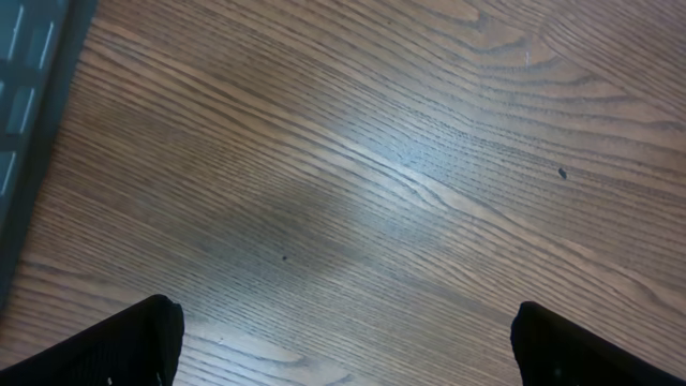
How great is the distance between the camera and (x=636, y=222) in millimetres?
277

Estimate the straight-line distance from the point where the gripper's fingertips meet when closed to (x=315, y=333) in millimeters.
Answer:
184

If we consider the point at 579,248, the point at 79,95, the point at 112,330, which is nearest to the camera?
the point at 112,330

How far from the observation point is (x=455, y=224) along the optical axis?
263mm

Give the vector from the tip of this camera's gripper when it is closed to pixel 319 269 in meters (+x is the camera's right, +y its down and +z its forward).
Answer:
(-0.017, 0.022, 0.162)

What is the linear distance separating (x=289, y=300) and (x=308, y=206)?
0.237ft

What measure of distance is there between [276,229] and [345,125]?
3.53 inches

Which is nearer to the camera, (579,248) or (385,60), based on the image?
(385,60)

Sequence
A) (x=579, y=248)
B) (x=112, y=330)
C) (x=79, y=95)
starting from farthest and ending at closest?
(x=579, y=248)
(x=79, y=95)
(x=112, y=330)

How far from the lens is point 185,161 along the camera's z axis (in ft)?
0.788

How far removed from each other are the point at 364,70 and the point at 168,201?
165mm

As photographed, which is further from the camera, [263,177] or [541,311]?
[263,177]

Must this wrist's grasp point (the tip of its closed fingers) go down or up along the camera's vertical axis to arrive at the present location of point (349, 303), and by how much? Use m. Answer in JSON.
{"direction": "down", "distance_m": 0.049}

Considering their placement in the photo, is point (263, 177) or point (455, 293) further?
point (455, 293)

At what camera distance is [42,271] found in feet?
0.791

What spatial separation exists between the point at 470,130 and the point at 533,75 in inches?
2.44

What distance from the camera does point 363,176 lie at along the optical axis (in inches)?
9.93

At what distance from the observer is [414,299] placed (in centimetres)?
26.7

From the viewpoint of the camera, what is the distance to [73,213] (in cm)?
23.8

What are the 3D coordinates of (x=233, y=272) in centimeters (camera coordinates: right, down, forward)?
(-8.1, 5.7, 25.2)

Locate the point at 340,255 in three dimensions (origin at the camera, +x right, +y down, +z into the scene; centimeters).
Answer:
(-0.3, 4.5, 25.8)

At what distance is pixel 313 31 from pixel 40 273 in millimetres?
254

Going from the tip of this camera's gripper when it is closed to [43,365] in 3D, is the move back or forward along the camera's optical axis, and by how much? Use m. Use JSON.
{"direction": "back", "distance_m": 0.036}

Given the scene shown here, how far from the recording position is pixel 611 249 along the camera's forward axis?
27.8 centimetres

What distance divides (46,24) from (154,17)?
6.0 cm

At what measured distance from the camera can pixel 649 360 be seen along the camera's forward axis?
293 millimetres

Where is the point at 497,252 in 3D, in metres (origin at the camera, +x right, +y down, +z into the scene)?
(0.119, 0.045, 0.269)
